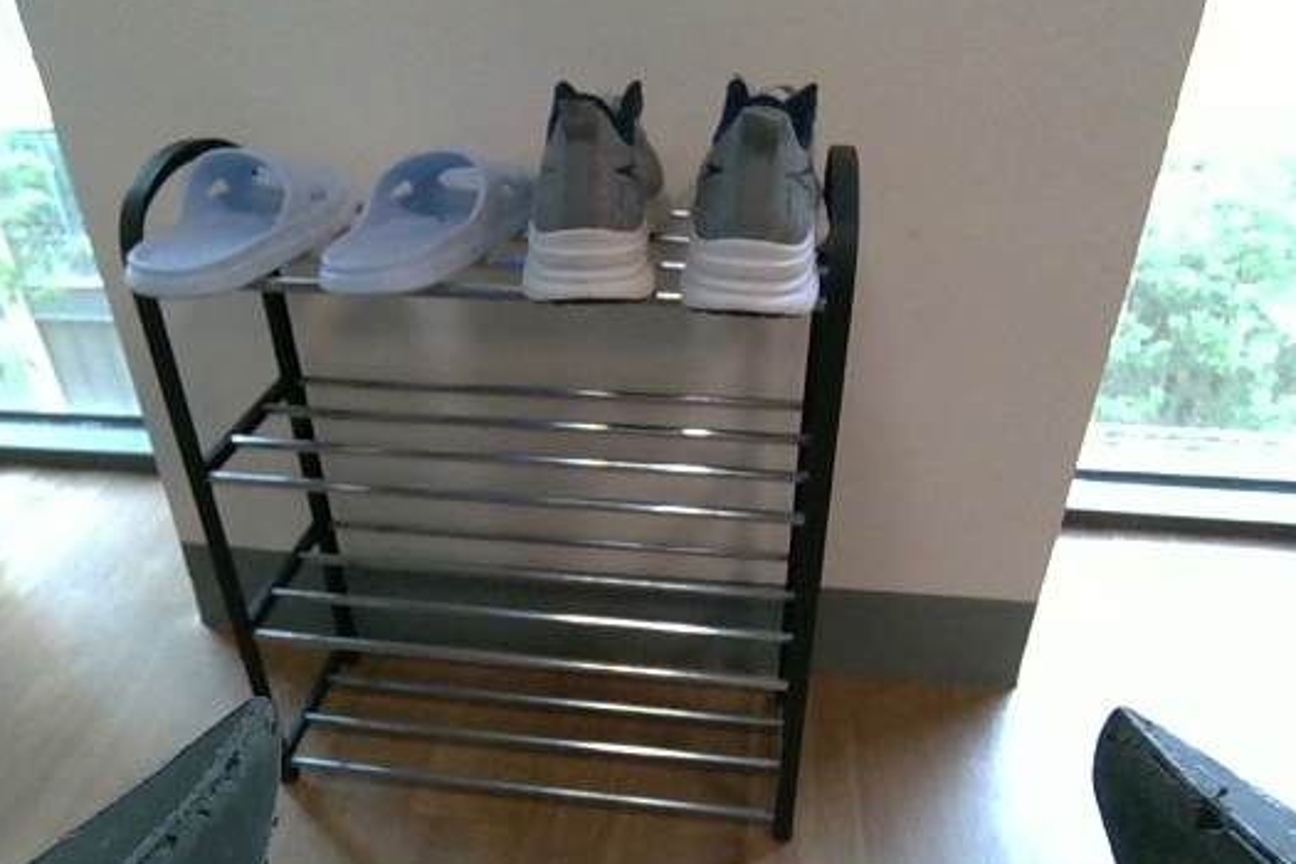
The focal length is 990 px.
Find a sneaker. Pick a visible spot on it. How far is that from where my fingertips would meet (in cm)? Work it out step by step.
Where the fingertips would meet: pixel (684, 733), depth: about 10.0 cm
Sneaker: pixel (598, 206), depth: about 57.4 cm
Forward = object depth - fingertip depth = 57.4 - 10.0 = 47.4 cm
Right of the fingertips: about -1.3 cm
Down from the fingertips: about -20.2 cm
Distance = sqrt(forward^2 + right^2 + down^2) = sqrt(47.4^2 + (-1.3)^2 + (-20.2)^2) = 51.5 cm
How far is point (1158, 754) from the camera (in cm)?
9.0
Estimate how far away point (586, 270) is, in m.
0.590
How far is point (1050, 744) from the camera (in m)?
0.988
